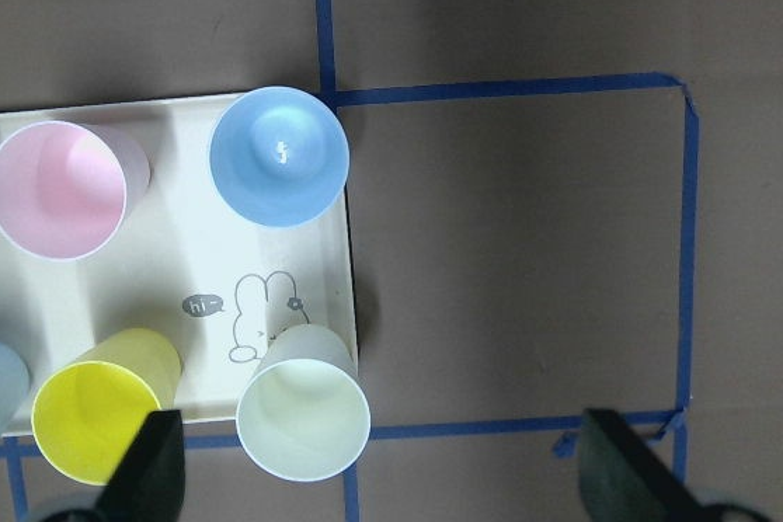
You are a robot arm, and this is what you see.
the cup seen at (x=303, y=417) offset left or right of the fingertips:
left by 1.4 inches
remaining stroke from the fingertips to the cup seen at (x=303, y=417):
10.2 inches
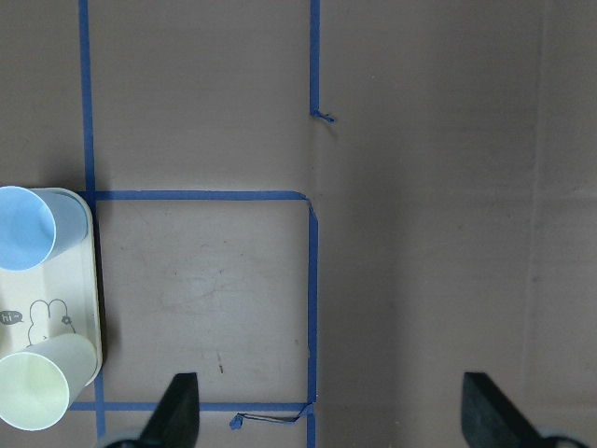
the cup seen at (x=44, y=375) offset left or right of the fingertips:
left by 11.6 inches
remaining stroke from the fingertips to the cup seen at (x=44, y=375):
11.6 inches
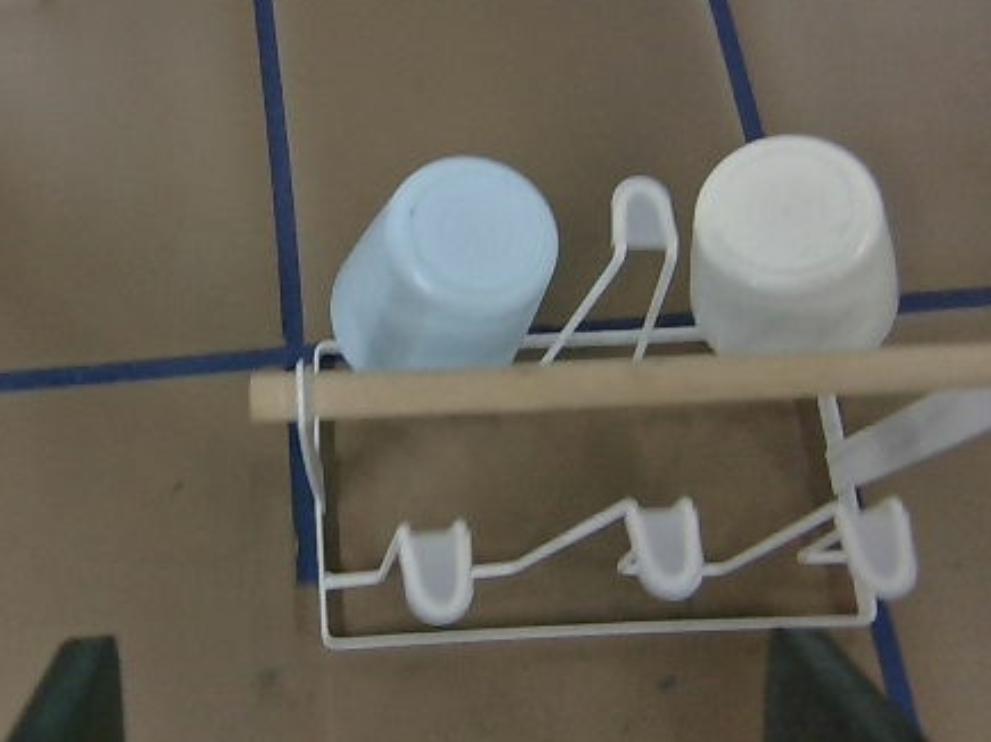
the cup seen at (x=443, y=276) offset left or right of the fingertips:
right by 0.5 inches
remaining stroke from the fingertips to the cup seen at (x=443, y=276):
7.0 inches
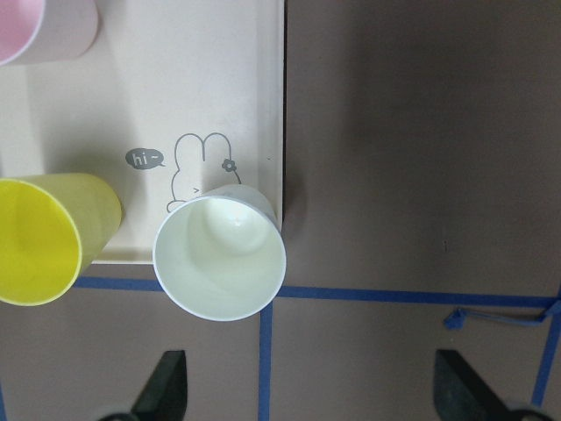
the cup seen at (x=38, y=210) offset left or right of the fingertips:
left by 7.3 inches
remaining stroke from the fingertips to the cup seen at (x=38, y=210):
5.1 inches
